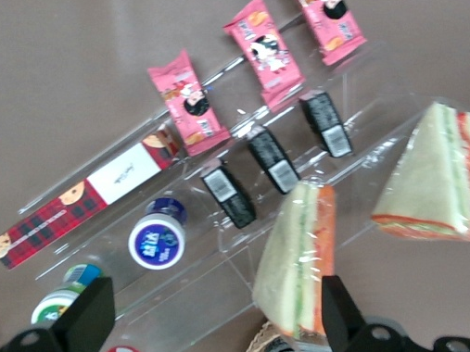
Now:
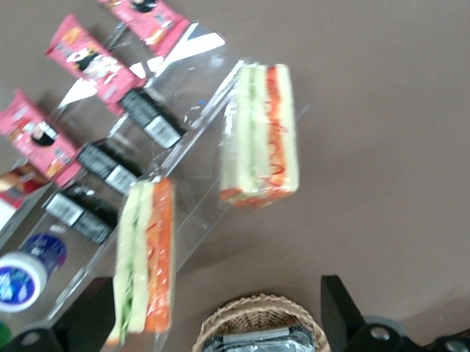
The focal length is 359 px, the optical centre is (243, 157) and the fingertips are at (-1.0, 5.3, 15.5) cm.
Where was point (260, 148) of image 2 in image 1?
[465, 192]
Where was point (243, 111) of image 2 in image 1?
[445, 150]
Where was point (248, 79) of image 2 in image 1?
[444, 119]
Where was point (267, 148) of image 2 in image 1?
out of view
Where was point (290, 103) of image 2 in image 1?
out of view
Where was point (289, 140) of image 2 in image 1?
out of view
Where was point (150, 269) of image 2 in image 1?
[318, 272]
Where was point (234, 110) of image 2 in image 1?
[418, 143]
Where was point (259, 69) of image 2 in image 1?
[449, 111]
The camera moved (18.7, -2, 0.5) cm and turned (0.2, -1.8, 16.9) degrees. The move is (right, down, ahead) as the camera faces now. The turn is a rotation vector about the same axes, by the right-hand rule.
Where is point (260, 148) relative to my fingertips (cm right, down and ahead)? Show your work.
In image 1: (465, 192)
Lens distortion: small
Without the rotation = (465, 192) rotated by (-0.2, 1.8, -16.9) degrees = (482, 125)
Parallax in x = 482 - 260 = 222 px
Pixels from centre = 482 - 243 = 239 px
Depth = (focal length * move right - pixels from centre * move ahead) / parallax = (359 * 18.7 - 239 * 0.5) / 222 = (6713.3 - 119.5) / 222 = 6593.8 / 222 = 29.7 cm
Right of the camera = (x - centre x) * depth / focal length = (260 - 243) * 29.7 / 359 = 1.4 cm
Down from the camera = (y - centre y) * depth / focal length = (148 - 157) * 29.7 / 359 = -0.7 cm
From the fingertips = (right, down, depth) - fingertips = (1.4, -0.7, 29.7) - (-1.0, 5.3, 15.5) = (2.4, -6.0, 14.2) cm
Between the fingers? no
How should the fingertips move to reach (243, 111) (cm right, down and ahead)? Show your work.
In image 1: (445, 150)
Lens distortion: small
Without the rotation = (445, 150) rotated by (-0.2, 1.8, -16.9) degrees = (449, 90)
Parallax in x = 449 - 243 = 206 px
Pixels from centre = 449 - 243 = 206 px
Depth = (focal length * move right - pixels from centre * move ahead) / parallax = (359 * 18.7 - 206 * 0.5) / 206 = (6713.3 - 103) / 206 = 6610.3 / 206 = 32.1 cm
Right of the camera = (x - centre x) * depth / focal length = (243 - 243) * 32.1 / 359 = 0.0 cm
Down from the camera = (y - centre y) * depth / focal length = (111 - 157) * 32.1 / 359 = -4.1 cm
From the fingertips = (right, down, depth) - fingertips = (0.0, -4.1, 32.1) - (-1.0, 5.3, 15.5) = (1.0, -9.4, 16.6) cm
Between the fingers? no
